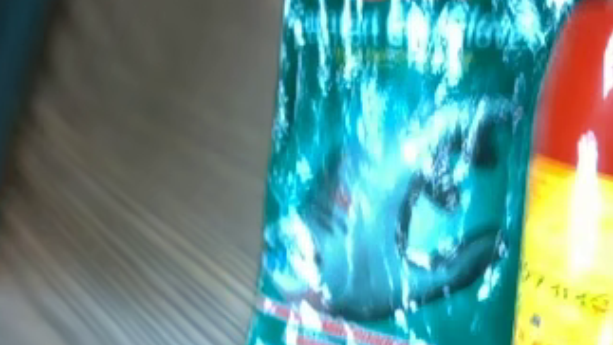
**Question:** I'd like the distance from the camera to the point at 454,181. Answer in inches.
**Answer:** 9.2 inches

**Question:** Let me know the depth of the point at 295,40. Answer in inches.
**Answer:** 11.2 inches

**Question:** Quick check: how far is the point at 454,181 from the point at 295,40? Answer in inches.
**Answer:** 4.0 inches

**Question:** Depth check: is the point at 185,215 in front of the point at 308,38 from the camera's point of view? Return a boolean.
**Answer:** false

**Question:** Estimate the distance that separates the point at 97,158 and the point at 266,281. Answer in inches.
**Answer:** 6.3 inches

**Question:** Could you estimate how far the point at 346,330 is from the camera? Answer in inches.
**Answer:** 10.1 inches

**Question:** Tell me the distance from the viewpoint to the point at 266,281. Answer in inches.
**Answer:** 11.2 inches

